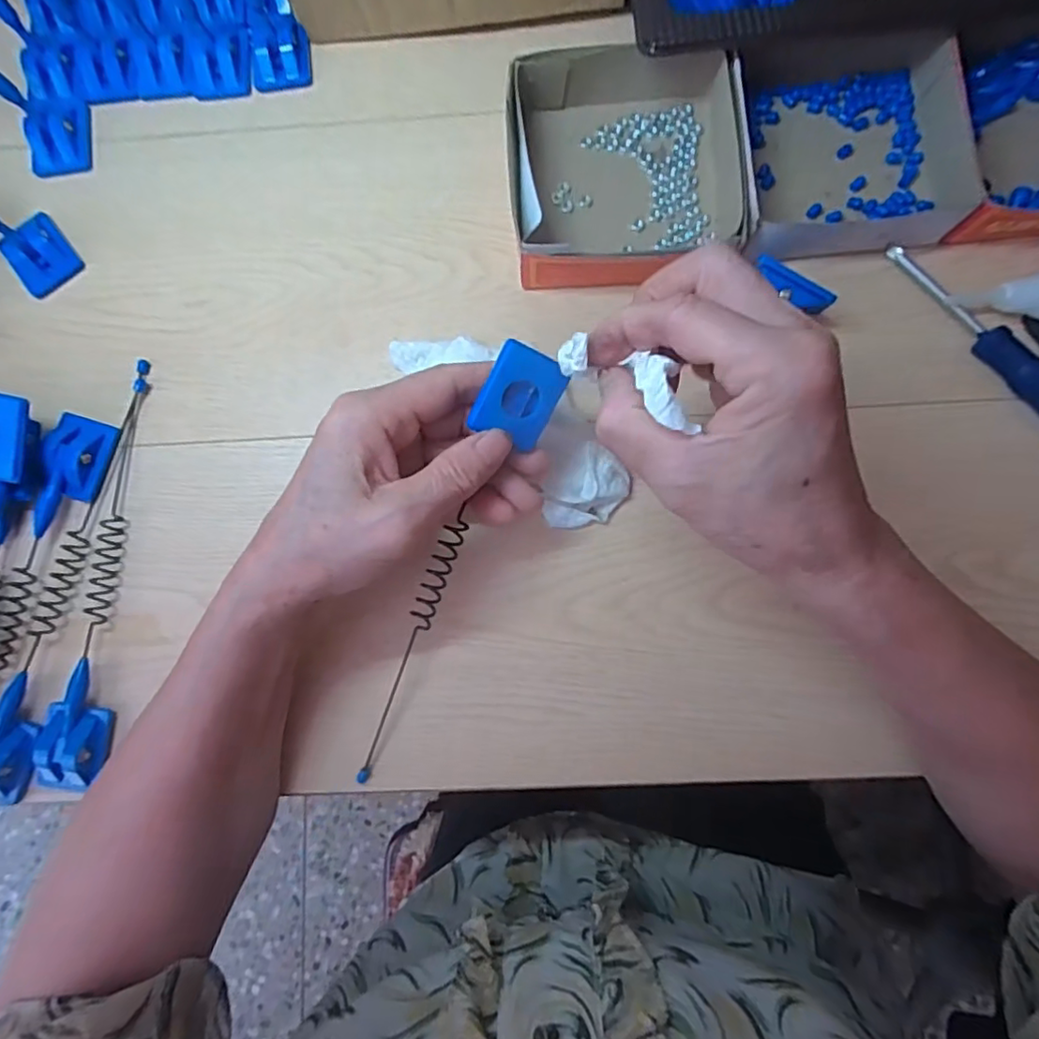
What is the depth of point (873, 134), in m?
0.31
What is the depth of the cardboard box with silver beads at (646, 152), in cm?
32.8
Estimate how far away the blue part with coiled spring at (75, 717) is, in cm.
32.4
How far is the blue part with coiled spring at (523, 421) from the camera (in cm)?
29.5
